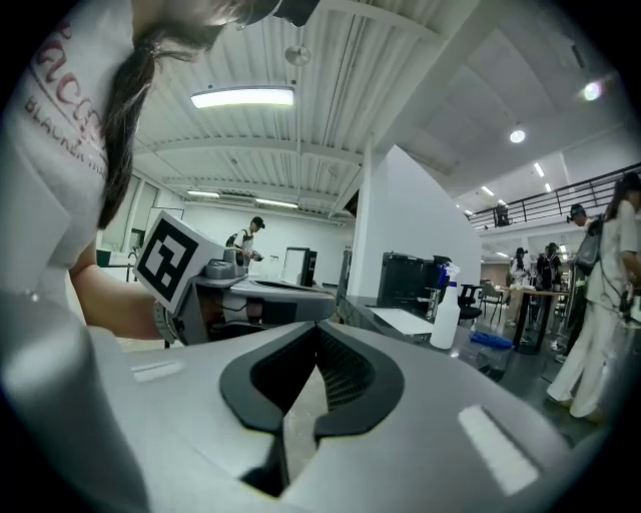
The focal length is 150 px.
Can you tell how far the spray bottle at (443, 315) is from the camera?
0.391 meters
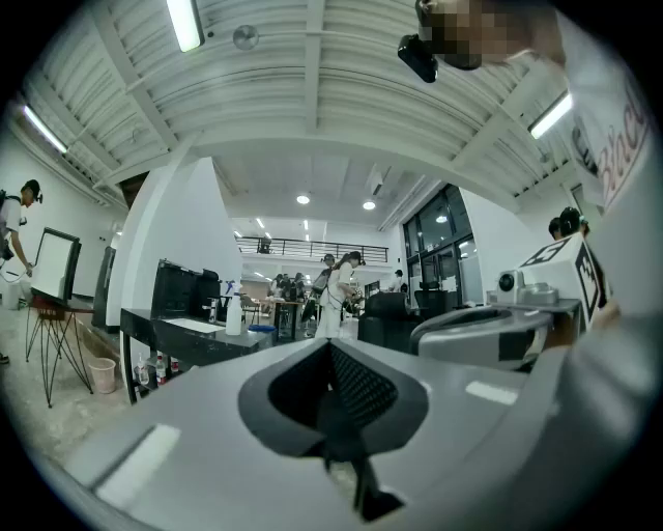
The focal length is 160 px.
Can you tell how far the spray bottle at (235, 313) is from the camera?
0.696 meters
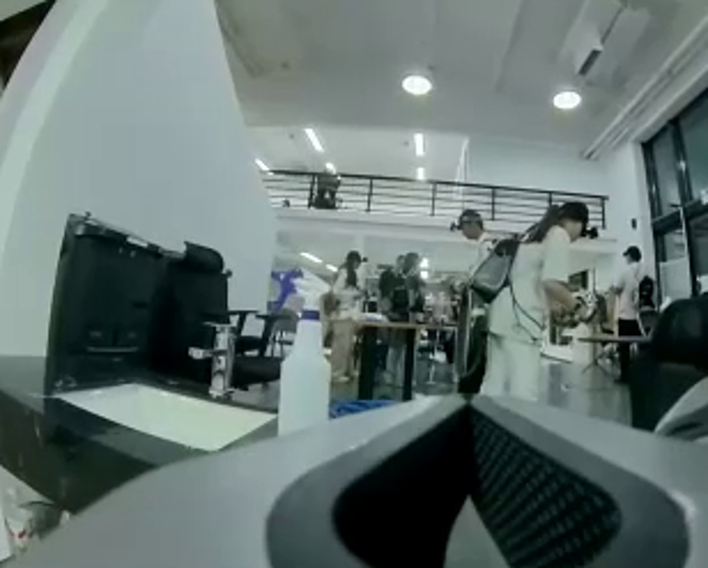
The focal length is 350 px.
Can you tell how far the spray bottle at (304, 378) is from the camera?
0.544 meters
